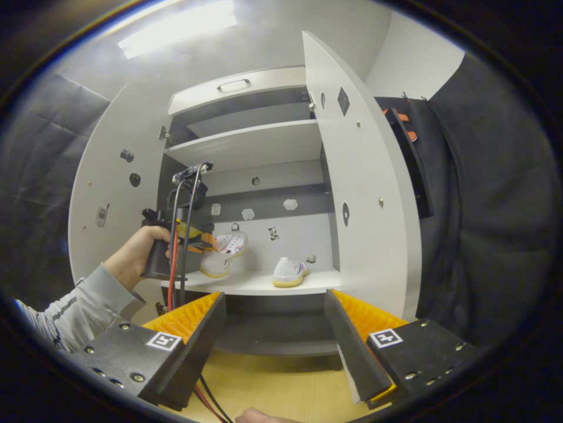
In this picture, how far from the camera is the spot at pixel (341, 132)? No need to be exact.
Estimated at 244 millimeters.
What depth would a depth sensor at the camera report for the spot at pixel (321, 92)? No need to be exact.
297 millimeters or so.
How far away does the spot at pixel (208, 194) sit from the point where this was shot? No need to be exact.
The spot at pixel (208, 194) sits about 711 millimeters away.
